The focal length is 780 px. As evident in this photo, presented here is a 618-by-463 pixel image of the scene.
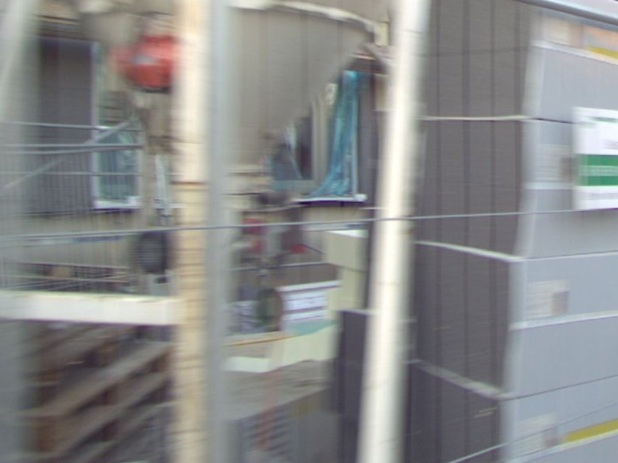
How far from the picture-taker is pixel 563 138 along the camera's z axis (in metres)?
2.36

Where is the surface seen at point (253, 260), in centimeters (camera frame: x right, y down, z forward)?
(-25, 13, 390)

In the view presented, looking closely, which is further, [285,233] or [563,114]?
[285,233]

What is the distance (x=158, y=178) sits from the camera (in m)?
9.19

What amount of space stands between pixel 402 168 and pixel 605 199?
0.70 metres

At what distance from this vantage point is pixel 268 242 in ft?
11.5

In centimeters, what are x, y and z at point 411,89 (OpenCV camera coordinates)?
(36, -48, 269)

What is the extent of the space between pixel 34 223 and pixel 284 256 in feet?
18.4

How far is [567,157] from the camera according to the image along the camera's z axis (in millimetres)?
2335

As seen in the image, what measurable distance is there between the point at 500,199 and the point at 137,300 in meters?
6.31

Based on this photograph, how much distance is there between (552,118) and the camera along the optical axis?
218 centimetres

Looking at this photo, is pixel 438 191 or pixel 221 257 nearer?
pixel 438 191

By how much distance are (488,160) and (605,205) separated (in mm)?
650

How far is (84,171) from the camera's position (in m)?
1.29

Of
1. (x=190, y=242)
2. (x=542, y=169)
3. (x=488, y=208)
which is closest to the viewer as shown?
(x=542, y=169)

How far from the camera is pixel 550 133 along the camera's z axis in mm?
2218

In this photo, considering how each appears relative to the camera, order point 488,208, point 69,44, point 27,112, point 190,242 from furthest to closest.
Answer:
point 190,242
point 488,208
point 27,112
point 69,44

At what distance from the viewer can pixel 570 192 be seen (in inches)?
92.0

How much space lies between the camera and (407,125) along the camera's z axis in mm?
2670

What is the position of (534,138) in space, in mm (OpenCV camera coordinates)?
(666, -265, 2228)

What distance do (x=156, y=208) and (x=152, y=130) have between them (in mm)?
5572

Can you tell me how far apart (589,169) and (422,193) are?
565 millimetres

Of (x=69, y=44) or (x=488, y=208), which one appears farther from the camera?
(x=488, y=208)
